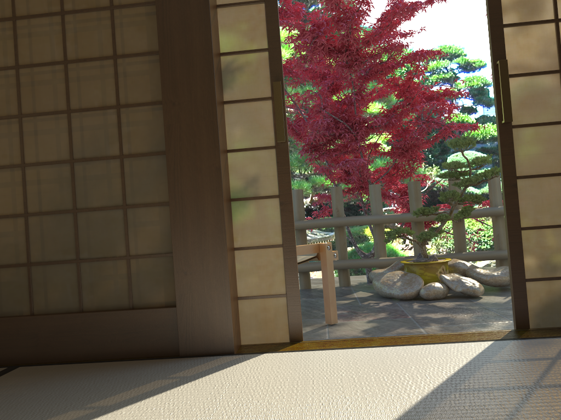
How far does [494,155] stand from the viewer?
8253 mm

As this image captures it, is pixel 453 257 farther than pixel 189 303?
Yes

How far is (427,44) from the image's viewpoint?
8.52 metres

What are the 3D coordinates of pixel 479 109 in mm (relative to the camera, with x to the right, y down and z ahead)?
(3413, -1732, 8326)

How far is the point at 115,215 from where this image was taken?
2402mm

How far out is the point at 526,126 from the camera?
7.75 feet

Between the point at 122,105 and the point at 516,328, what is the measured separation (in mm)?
2204

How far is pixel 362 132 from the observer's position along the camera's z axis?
517 centimetres

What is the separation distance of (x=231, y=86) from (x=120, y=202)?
805 millimetres

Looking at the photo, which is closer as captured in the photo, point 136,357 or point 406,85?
point 136,357

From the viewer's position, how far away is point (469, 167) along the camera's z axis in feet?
13.7

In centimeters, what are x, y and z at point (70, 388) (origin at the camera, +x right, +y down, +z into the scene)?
(-82, 70, 190)

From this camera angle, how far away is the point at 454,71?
8419mm

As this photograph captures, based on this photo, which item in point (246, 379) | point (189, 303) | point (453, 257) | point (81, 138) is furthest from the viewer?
point (453, 257)

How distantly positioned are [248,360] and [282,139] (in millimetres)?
1052

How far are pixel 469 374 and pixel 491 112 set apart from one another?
752 cm

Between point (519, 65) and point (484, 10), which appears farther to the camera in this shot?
point (484, 10)

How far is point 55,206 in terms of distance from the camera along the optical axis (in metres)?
2.43

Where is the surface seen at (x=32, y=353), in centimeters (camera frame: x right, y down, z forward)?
(-121, 70, 237)

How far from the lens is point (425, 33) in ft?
28.0

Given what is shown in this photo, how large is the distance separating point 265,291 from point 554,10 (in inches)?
77.8

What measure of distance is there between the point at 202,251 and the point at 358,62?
3392 mm

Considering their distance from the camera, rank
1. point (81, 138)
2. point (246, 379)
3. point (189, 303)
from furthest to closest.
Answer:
point (81, 138) → point (189, 303) → point (246, 379)
